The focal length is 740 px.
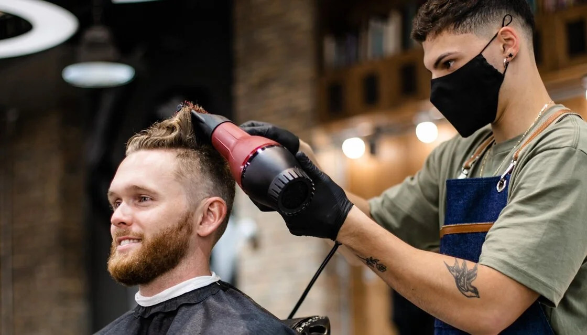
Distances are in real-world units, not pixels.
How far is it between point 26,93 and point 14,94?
0.18 meters

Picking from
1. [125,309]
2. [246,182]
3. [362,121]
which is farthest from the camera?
[125,309]

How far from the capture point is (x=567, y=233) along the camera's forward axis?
1.54m

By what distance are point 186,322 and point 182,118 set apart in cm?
54

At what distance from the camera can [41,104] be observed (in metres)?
8.25

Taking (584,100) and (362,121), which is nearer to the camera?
(584,100)

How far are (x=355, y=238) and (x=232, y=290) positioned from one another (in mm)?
494

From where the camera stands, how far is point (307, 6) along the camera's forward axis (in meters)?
6.12

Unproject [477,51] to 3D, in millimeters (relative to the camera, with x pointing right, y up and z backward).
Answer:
(450, 282, -1799)

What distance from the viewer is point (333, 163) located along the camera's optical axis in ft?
19.2

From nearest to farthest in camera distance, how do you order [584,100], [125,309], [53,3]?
1. [53,3]
2. [584,100]
3. [125,309]

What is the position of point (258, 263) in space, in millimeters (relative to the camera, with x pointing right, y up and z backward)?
(-292, -803, -6176)

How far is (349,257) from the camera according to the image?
2170 mm

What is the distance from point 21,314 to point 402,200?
7000mm

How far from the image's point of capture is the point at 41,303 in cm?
784

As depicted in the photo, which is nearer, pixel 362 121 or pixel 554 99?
pixel 554 99

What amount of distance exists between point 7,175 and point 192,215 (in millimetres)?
7169

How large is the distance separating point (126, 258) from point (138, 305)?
17cm

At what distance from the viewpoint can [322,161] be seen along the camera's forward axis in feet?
19.4

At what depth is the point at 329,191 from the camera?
1530 millimetres

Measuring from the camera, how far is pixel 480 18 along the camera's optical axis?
179cm

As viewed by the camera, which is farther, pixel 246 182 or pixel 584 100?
pixel 584 100

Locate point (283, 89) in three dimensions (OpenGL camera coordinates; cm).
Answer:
(-9, 66, -623)
